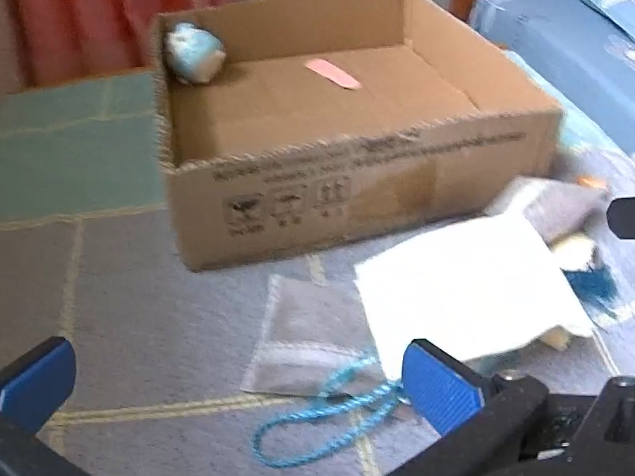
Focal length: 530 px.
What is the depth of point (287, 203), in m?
0.288
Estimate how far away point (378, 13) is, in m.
0.479
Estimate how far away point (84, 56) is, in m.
0.734
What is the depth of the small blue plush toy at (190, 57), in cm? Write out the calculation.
Actual size ≈ 4.7 cm
Edges: (180, 79), (204, 30)
Size in the image = sqrt((204 - 180)^2 + (79 - 30)^2) = 55 px
Distance from the camera = focal length * actual size / size in the image = 530 * 4.7 / 55 = 45.3 cm
